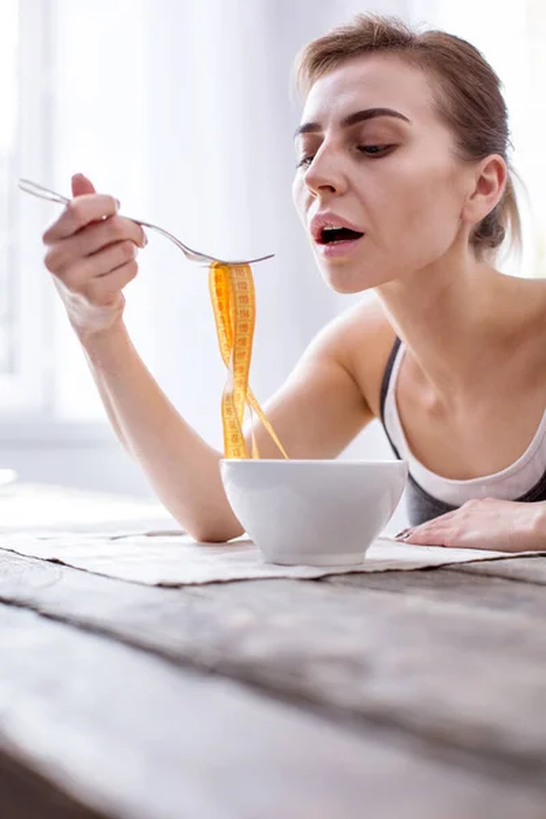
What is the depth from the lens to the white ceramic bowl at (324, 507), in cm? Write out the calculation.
Edge pixels: (221, 482), (405, 484)
Physical size across the line of sight ≈ 17.4 cm
Size in pixels = √((405 - 221)² + (484 - 482)²) = 184 px
Focal length ≈ 1070 px
Distance from the camera = focal length × physical size / size in pixels = 1070 × 17.4 / 184 = 101.2 cm
